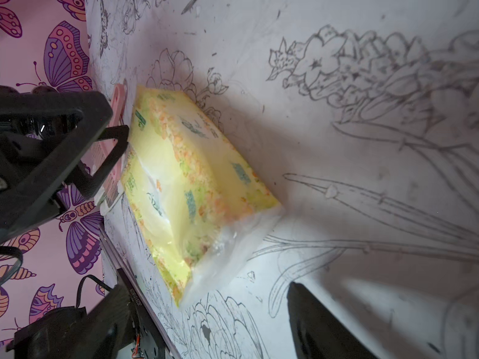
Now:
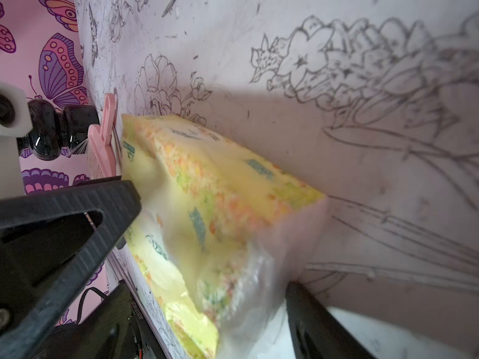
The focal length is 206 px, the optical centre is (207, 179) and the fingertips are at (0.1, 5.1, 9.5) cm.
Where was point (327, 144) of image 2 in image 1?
[335, 136]
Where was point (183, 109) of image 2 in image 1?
[198, 102]
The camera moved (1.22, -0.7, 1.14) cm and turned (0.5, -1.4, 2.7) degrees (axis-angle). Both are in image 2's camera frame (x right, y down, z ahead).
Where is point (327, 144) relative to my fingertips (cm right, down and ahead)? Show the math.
Same point in image 1: (335, 136)
Lens distortion: small
Corrected for the turn = (335, 136) rotated by (-0.5, 1.4, -2.7) degrees = (340, 131)
Parallax in x = 340 - 327 = 13 px
Pixels from centre = 340 - 207 = 133 px
Depth = (focal length · move right - pixels from centre · move ahead) / parallax = (206 · 1.22 - 133 · 1.14) / 13 = (251.32 - 151.62) / 13 = 99.7 / 13 = 7.7 cm
Right of the camera = (x - centre x) · depth / focal length = (327 - 207) · 7.7 / 206 = 4.5 cm
Down from the camera = (y - centre y) · depth / focal length = (144 - 179) · 7.7 / 206 = -1.3 cm
From the fingertips = (right, down, depth) - fingertips = (4.5, -1.3, 7.7) - (0.1, 5.1, 9.5) = (4.4, -6.4, -1.8) cm
If I closed now, would that point be between the fingertips? no
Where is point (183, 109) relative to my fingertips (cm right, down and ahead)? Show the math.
Same point in image 1: (198, 102)
Lens distortion: small
Corrected for the turn = (198, 102) rotated by (-0.5, 1.4, -2.7) degrees = (199, 105)
Parallax in x = 199 - 183 = 16 px
Pixels from centre = 199 - 207 = -8 px
Depth = (focal length · move right - pixels from centre · move ahead) / parallax = (206 · 1.22 - (-8) · 1.14) / 16 = (251.32 - (-9.12)) / 16 = 260.44 / 16 = 16.3 cm
Right of the camera ≈ -1.9 cm
Down from the camera ≈ -5.1 cm
From the fingertips = (right, down, depth) - fingertips = (-1.9, -5.1, 16.3) - (0.1, 5.1, 9.5) = (-2.0, -10.2, 6.8) cm
If I closed now, would that point be between the fingertips? no
